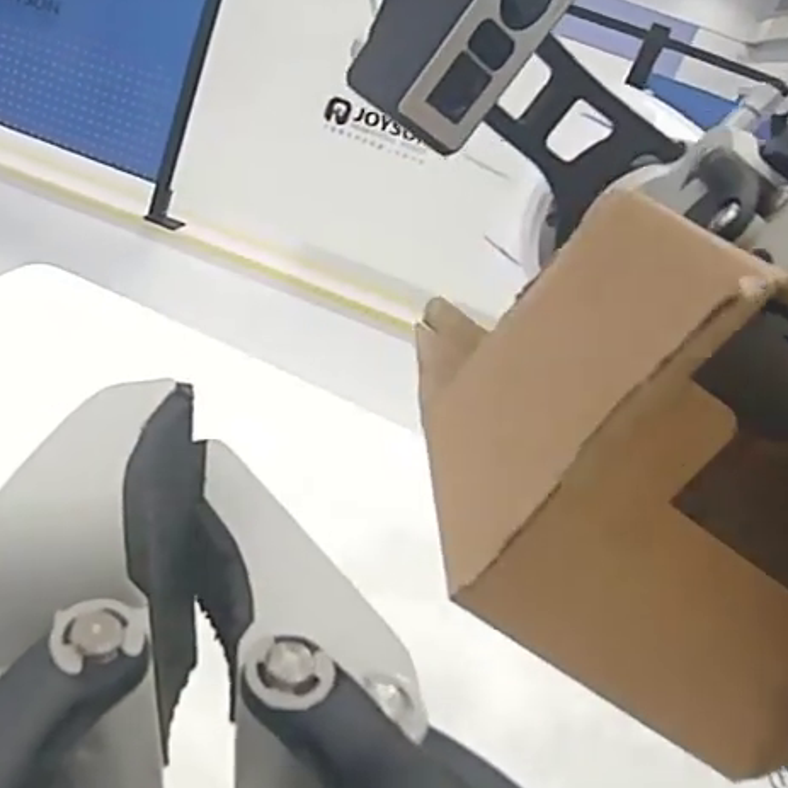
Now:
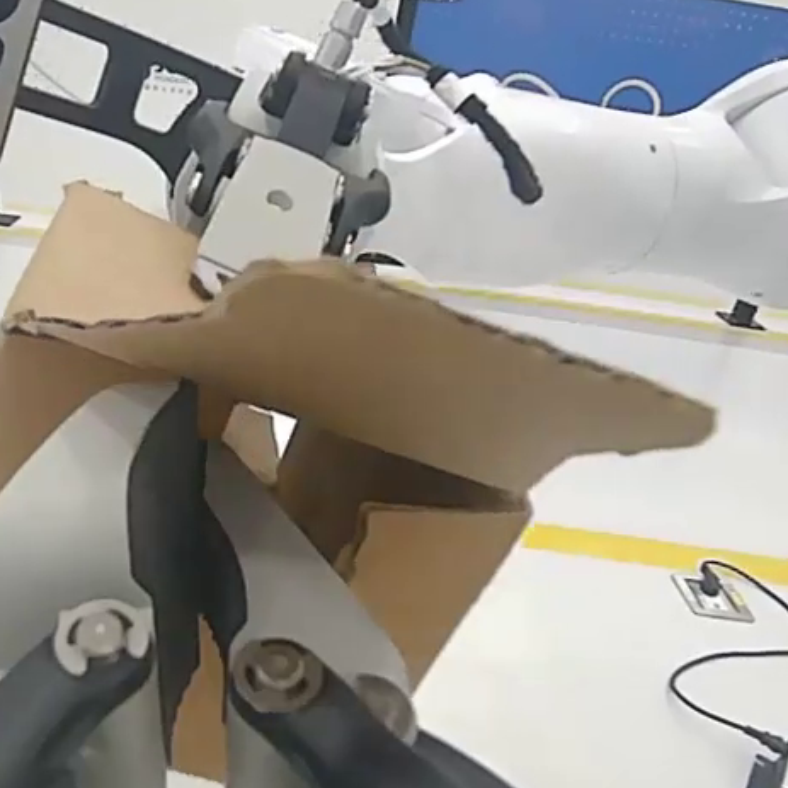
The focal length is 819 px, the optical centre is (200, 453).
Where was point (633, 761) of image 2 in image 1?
out of view
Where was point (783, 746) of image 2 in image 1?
out of view
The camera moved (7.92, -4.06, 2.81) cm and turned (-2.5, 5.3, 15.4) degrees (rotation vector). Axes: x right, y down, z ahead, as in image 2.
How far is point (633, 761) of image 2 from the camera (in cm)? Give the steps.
Same point in image 1: out of view, so can't triangulate
Estimated depth ≈ 120.2 cm
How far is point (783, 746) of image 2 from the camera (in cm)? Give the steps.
Same point in image 1: out of view, so can't triangulate
Estimated depth ≈ 117.5 cm
